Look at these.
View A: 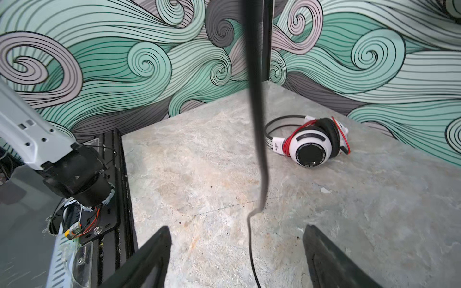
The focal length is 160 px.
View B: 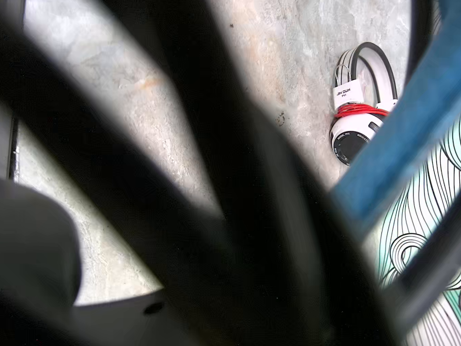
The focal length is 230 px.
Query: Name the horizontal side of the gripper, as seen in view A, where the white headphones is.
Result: right
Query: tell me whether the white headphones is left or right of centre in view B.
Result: right
